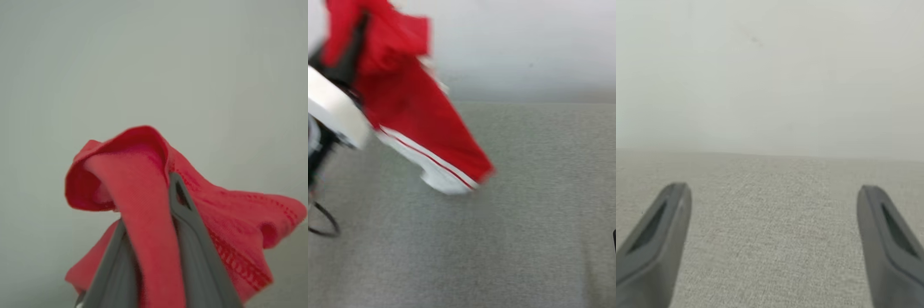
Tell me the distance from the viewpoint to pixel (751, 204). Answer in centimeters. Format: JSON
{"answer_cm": 35.9}

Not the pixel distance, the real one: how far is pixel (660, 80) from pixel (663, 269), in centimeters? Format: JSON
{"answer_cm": 66.2}

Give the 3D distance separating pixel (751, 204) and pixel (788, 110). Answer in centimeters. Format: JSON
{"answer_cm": 33.9}

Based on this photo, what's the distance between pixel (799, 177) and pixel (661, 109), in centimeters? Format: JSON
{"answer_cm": 42.6}

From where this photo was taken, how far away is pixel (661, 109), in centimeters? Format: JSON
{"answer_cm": 74.3}

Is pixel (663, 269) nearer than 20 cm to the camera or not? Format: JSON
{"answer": true}

